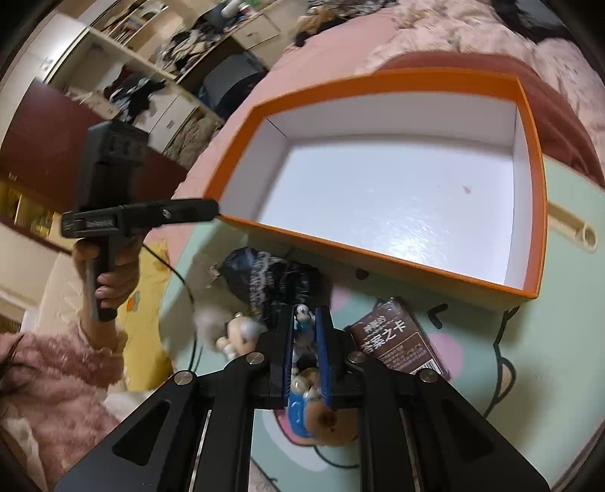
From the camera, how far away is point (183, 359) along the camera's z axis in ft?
0.802

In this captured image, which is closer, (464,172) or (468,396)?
(468,396)

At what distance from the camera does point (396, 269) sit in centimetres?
11.2

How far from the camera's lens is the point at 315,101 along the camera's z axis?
176mm

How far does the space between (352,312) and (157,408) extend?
0.441ft

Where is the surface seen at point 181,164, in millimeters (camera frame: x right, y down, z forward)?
(-995, -748, 1664)

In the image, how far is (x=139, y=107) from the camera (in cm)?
120.9

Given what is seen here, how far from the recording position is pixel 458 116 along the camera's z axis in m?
0.117

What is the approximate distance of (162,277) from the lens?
2.092ft

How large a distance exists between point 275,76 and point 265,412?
1127 millimetres

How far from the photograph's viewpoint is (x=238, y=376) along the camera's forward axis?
0.066 m

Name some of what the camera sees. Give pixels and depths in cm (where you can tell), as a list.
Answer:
- small doll (238, 333)
- dark lace pouch (265, 276)
- small white figurine (303, 316)
- brown card pack (397, 337)
- blue-clad plush (314, 409): 11.0 cm

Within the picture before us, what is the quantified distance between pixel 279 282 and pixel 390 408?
0.115 meters

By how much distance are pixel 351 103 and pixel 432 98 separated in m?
0.069

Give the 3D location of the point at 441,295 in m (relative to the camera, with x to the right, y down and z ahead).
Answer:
(0.086, 0.025, 0.122)

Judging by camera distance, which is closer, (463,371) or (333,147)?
(463,371)

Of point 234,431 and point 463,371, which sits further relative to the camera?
point 463,371

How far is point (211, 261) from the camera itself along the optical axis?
26.8 centimetres
